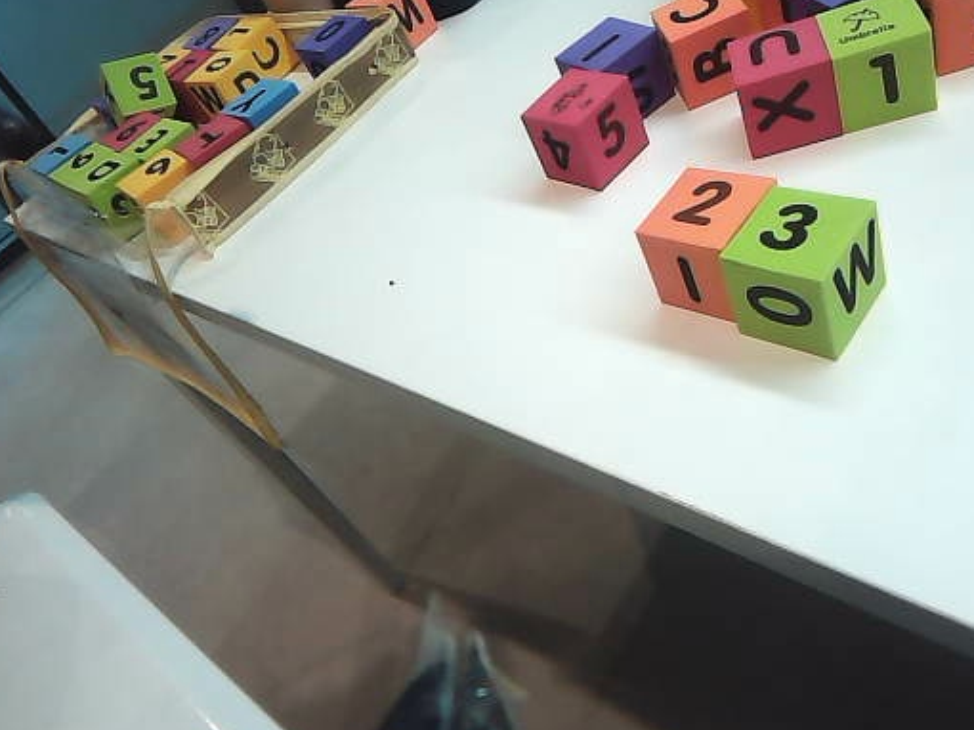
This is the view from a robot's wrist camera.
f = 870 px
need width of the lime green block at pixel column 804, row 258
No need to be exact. 7 centimetres
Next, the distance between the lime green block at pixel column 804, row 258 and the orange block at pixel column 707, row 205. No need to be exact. 6 centimetres
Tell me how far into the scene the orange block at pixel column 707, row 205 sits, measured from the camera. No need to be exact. 41 centimetres
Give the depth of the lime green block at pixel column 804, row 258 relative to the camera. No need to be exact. 36 centimetres
